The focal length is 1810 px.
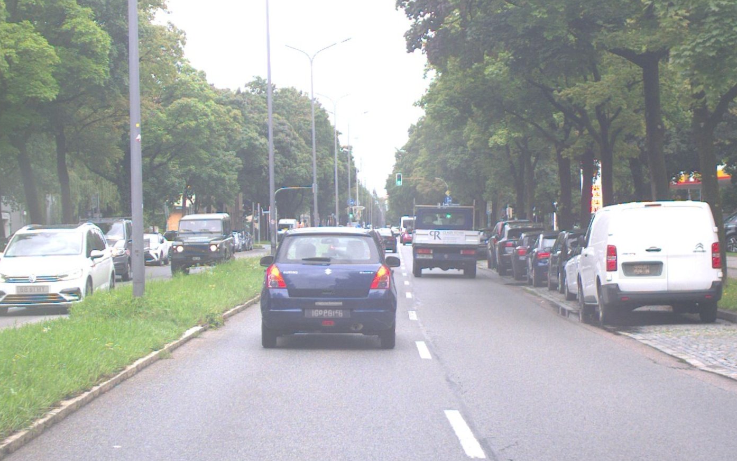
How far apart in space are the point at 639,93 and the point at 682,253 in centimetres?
2191

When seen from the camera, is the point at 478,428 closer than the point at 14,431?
No

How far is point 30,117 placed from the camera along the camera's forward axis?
59.0 m

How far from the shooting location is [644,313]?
29.1m

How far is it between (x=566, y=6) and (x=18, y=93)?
26074mm

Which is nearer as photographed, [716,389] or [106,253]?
[716,389]

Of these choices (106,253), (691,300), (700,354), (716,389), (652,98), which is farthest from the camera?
(652,98)

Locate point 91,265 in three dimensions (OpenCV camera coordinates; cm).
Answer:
(-515, 64, 3357)

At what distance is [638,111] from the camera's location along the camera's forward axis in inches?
2067

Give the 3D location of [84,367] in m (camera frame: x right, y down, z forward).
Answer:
(-2.45, 1.17, 15.57)

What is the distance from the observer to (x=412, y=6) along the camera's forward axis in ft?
146

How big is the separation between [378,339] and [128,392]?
19.9 ft

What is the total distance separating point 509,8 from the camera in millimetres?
37098

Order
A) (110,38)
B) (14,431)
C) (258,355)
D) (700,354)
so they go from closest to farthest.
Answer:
(14,431) → (258,355) → (700,354) → (110,38)

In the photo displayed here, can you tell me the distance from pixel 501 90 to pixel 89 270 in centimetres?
3015

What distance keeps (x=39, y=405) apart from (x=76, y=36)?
46.9m

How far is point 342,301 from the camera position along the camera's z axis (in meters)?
21.4

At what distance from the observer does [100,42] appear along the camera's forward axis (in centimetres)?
5734

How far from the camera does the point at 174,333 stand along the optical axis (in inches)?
868

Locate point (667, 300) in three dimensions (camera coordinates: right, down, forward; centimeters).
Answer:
(461, 107, 2809)

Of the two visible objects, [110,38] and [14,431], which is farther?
[110,38]

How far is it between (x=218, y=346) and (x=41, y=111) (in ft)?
127

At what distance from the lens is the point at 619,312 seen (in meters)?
29.1
